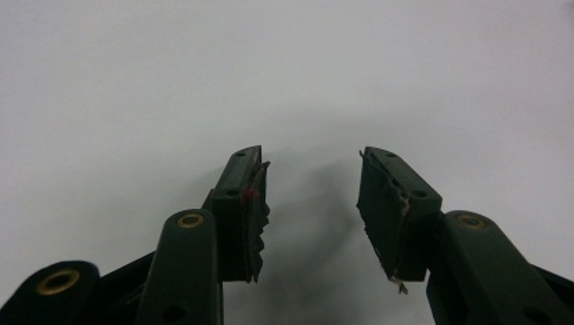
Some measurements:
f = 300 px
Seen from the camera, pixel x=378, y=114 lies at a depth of 5.1 inches.
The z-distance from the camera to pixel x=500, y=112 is 5.0 inches.
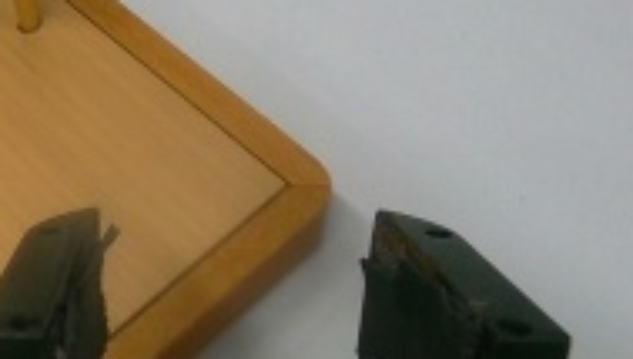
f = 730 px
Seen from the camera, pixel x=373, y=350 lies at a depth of 4.2 inches.
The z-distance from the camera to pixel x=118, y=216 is 5.9 inches.
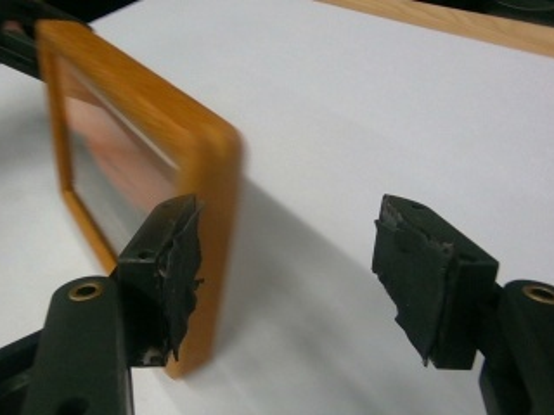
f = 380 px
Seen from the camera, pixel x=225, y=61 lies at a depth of 15.0 inches.
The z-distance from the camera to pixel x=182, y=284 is 3.3 inches.
